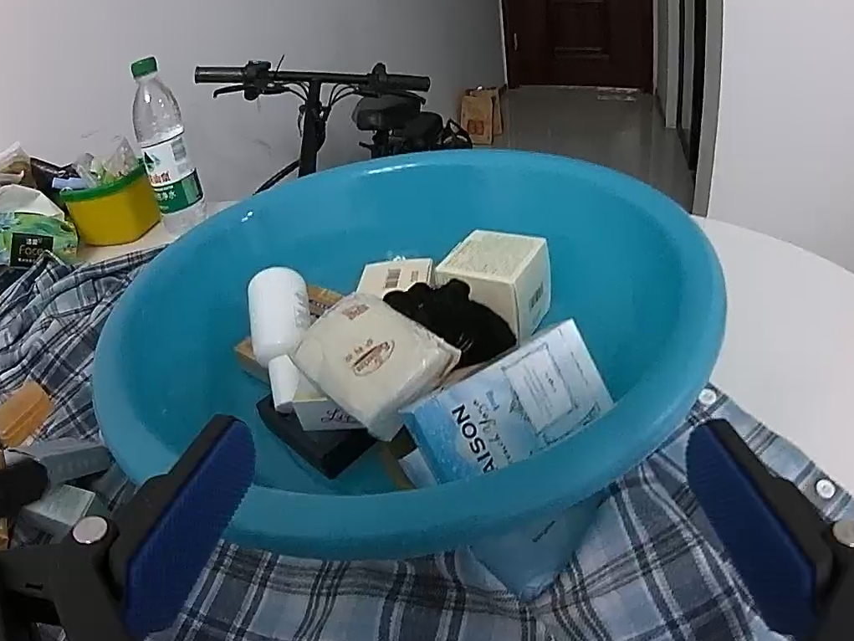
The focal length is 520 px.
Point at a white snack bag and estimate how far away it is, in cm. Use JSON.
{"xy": [373, 360], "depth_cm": 23.0}
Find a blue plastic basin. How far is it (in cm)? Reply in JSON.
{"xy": [637, 276], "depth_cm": 28.7}
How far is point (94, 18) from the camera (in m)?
0.735
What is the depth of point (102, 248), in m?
0.567
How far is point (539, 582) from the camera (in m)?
0.183
